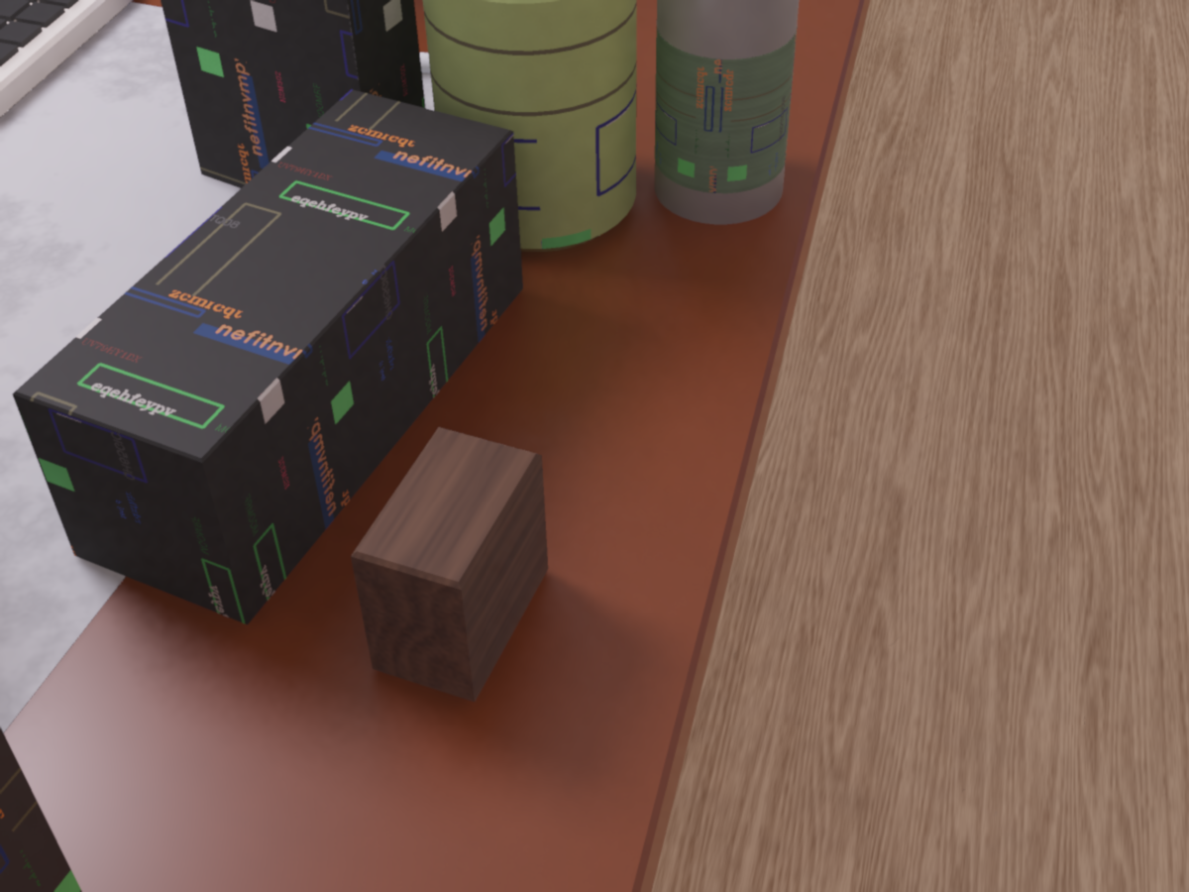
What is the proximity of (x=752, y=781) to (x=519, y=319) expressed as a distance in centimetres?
88.5

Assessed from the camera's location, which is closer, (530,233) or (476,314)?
(476,314)

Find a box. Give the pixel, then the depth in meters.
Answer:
(278, 352), 0.445 meters

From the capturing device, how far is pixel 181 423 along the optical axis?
1.391 feet

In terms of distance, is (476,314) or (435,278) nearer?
(435,278)

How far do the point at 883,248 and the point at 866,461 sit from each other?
392mm

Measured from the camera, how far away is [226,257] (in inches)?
18.86

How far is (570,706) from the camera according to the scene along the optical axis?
17.33 inches

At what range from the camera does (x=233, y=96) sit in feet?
1.96

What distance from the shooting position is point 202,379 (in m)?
0.44

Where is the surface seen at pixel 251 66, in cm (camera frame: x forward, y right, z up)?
(58.0, -13.2, 14.6)

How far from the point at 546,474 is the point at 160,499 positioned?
0.13 m

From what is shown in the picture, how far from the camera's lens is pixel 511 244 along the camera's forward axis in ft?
1.83

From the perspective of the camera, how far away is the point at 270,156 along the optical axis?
0.61 m

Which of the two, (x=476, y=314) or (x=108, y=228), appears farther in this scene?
(x=108, y=228)

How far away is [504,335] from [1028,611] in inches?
41.96

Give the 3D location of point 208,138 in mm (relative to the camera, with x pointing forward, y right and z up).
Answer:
(621, -159, 127)

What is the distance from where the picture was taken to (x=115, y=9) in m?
0.74
